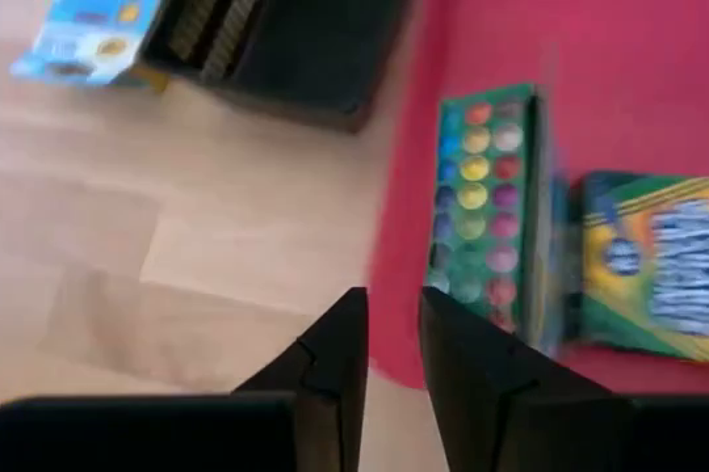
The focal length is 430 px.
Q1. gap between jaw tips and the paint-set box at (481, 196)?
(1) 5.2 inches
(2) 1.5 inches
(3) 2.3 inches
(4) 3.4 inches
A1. 2

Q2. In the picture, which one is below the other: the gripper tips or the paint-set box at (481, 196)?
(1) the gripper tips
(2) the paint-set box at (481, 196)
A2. 1

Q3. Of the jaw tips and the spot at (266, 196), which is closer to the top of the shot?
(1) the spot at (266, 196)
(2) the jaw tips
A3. 1

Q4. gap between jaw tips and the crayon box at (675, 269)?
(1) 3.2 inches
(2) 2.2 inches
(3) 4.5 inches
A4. 3

